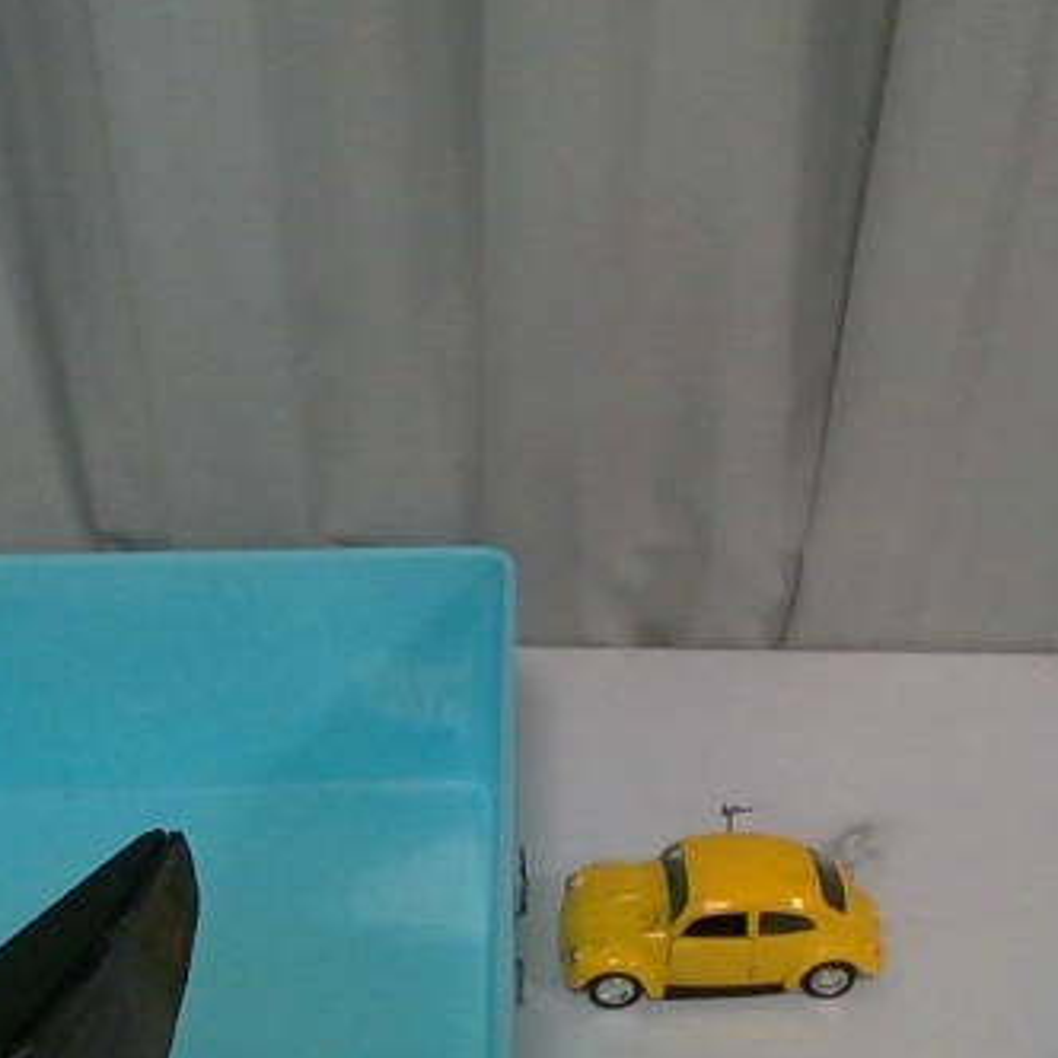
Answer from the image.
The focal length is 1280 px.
> Which side should I shove the toy from, left or right, so it slides out of the frame across the closer side edge?
left
> Would a gripper starting at the right edge of the image have more or less risk of hitting the toy than one at the left edge?
more
